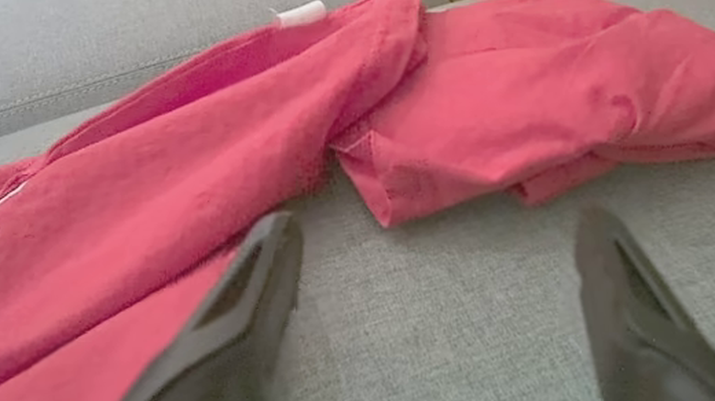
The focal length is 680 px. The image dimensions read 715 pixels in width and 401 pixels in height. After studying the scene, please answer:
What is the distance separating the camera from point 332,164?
0.960 feet

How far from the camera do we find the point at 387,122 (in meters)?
0.25

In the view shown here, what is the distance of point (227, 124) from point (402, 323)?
102 millimetres

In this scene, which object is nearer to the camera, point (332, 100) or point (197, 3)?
point (332, 100)

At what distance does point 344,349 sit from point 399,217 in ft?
0.17

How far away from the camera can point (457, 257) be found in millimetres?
235

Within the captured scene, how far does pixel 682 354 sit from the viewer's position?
7.5 cm

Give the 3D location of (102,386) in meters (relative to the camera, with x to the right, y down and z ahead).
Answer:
(-0.072, 0.053, 0.202)

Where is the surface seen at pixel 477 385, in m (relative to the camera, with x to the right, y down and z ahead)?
(0.035, 0.053, 0.195)

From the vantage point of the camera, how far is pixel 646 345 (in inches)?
3.05

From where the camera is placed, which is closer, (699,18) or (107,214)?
(107,214)

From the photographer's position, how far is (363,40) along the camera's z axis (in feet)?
0.87

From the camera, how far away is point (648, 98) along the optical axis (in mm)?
220

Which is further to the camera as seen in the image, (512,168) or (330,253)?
(330,253)

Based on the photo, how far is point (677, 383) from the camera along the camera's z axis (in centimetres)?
7.2

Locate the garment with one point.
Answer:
(564, 96)

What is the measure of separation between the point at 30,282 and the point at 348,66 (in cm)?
13.7

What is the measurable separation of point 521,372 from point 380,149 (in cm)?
8.7
